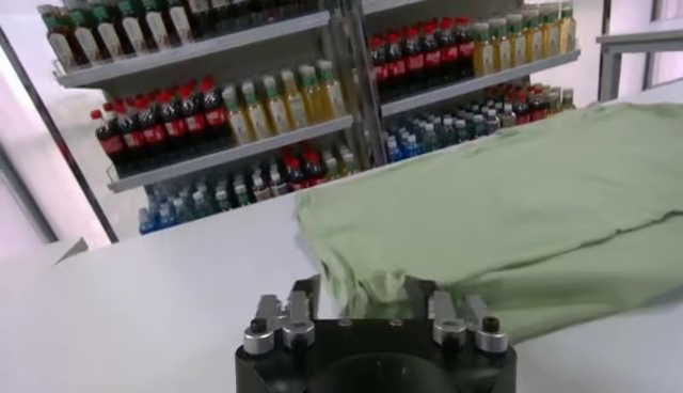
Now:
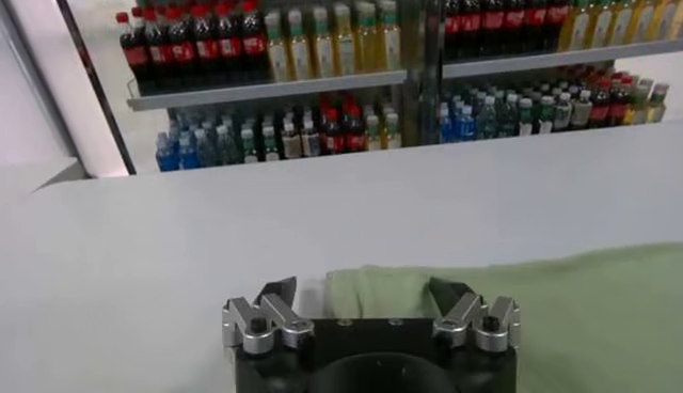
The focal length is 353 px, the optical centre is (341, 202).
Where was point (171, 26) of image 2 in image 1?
[140, 113]
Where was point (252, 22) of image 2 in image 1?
[211, 99]
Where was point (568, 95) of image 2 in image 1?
[494, 111]
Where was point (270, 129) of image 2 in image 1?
[242, 187]
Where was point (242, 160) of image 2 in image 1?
hidden
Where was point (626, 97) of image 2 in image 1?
[542, 104]
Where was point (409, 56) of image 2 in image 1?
[351, 103]
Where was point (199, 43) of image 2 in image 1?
[167, 124]
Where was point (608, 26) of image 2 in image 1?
[510, 51]
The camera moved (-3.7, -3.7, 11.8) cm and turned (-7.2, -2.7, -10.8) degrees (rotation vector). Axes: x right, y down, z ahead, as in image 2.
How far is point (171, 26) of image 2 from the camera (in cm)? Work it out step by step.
Match in image 1: (140, 113)
Lens distortion: small
With the camera's turn undone = (140, 113) rotated by (7.2, 2.7, 10.8) degrees = (177, 31)
Shift in x = 177 - 171 = 6 px, too small to triangulate
Depth: about 104.2 cm
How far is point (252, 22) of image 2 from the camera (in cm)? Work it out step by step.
Match in image 1: (211, 99)
Lens distortion: small
With the camera's turn undone = (211, 99) rotated by (7.2, 2.7, 10.8) degrees = (250, 29)
Shift in y = 29 - 22 = 7 px, too small to triangulate
Depth: about 105.6 cm
